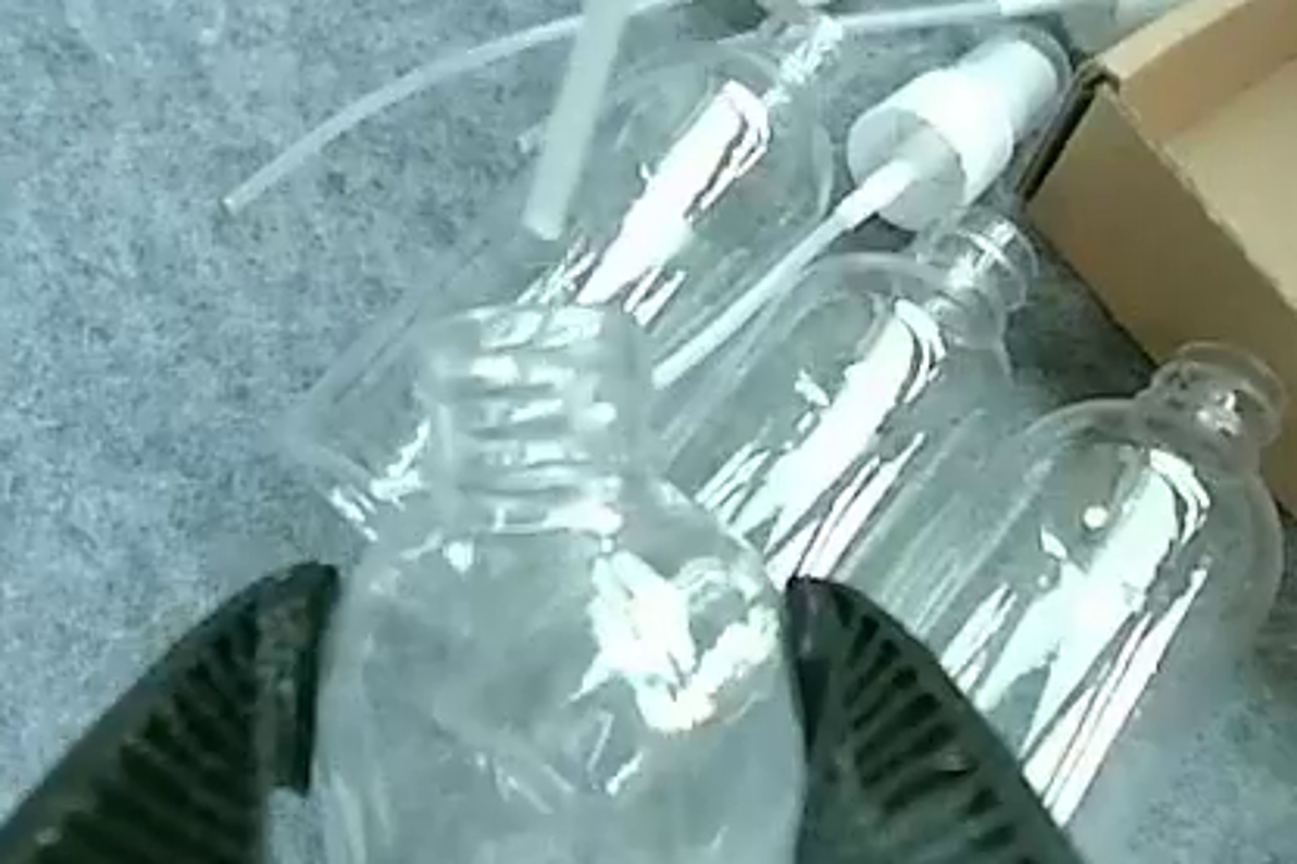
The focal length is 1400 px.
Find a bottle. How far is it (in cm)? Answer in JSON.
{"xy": [1099, 575], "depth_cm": 19.2}
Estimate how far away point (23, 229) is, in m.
0.243
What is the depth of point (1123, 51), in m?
0.210
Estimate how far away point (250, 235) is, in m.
0.244
